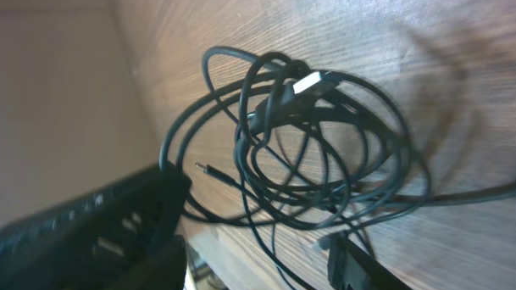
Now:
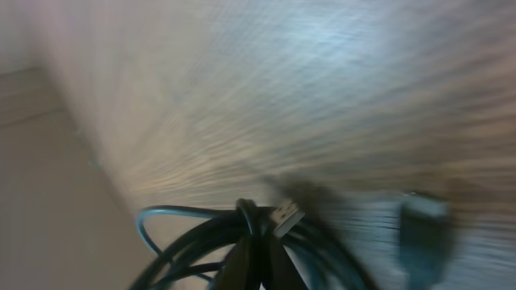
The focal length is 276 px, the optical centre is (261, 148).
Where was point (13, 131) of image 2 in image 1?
[61, 18]
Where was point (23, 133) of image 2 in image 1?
[70, 23]
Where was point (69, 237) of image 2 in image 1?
[95, 133]
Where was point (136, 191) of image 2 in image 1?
[181, 102]
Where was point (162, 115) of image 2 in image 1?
[269, 23]
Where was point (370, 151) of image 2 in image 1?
[501, 63]
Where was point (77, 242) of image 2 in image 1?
[102, 140]
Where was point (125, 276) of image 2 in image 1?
hidden
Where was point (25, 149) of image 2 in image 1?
[70, 40]
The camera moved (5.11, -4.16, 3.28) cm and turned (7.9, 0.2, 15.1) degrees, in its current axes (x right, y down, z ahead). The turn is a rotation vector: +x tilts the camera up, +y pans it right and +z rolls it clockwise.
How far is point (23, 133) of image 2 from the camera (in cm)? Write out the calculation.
In image 1: (70, 23)
Lens distortion: small
Corrected for the turn = (70, 23) rotated by (-7.9, -0.2, -15.1) degrees = (56, 117)
Disparity in x = 56 - 23 = 33 px
Pixels from centre = 56 - 261 = -205 px
Depth = (focal length * move right - pixels from centre * move ahead) / disparity = (276 * 5.11 - (-205) * 3.28) / 33 = (1410.36 - (-672.4)) / 33 = 2082.76 / 33 = 63.1 cm
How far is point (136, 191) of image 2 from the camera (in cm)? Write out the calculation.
In image 1: (181, 102)
Lens distortion: small
Corrected for the turn = (181, 102) rotated by (-7.9, -0.2, -15.1) degrees = (176, 162)
Disparity in x = 176 - 136 = 40 px
Pixels from centre = 176 - 261 = -85 px
Depth = (focal length * move right - pixels from centre * move ahead) / disparity = (276 * 5.11 - (-85) * 3.28) / 40 = (1410.36 - (-278.8)) / 40 = 1689.16 / 40 = 42.2 cm
